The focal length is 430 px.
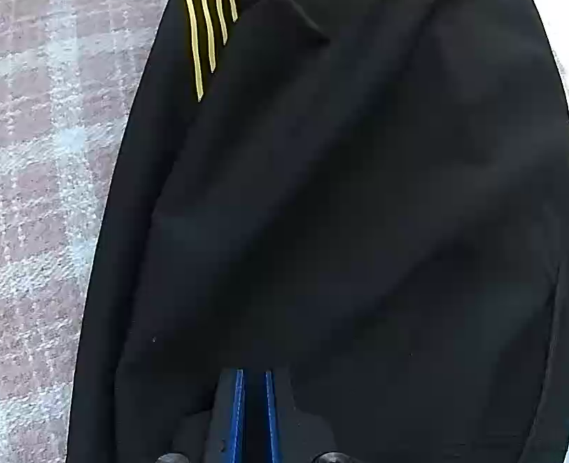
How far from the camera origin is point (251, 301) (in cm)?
12.6

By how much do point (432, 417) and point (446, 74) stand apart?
0.148m

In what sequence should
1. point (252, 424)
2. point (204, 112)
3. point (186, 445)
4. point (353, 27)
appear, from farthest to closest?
point (353, 27) → point (204, 112) → point (252, 424) → point (186, 445)

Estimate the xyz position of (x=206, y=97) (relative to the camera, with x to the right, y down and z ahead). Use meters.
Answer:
(-0.025, -0.045, 0.137)

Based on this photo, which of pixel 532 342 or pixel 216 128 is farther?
pixel 532 342

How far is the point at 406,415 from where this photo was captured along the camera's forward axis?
0.136 meters

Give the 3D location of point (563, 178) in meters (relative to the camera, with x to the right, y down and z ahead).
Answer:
(0.156, -0.032, 0.202)

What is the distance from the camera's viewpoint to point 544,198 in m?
0.190

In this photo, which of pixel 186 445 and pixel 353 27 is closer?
pixel 186 445

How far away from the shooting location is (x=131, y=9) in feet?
0.468

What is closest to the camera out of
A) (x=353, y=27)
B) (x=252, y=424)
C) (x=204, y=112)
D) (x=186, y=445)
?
(x=186, y=445)

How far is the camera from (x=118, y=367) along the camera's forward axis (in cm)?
10.9

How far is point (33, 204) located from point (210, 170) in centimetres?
5.7

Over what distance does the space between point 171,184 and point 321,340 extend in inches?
2.61

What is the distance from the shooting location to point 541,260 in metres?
0.181

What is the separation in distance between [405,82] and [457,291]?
3.51 inches

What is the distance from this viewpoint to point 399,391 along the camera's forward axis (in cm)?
13.7

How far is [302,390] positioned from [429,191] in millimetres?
89

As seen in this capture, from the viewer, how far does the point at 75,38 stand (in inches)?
5.21

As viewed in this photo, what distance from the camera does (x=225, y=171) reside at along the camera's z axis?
13.1 centimetres

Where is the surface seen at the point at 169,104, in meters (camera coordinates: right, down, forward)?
(-0.037, -0.042, 0.132)

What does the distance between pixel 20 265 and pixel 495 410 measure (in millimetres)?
185
